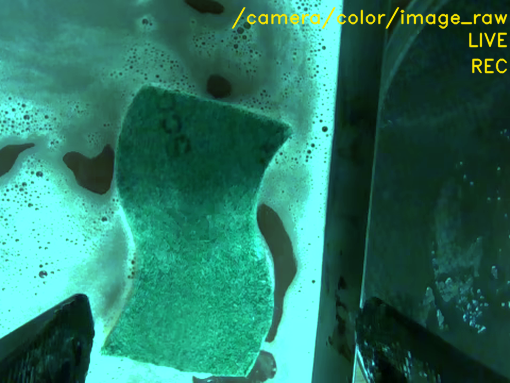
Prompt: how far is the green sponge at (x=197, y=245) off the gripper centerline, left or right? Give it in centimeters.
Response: 1.1 cm to the left

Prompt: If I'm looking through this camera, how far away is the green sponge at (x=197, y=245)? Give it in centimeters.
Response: 14.4 cm

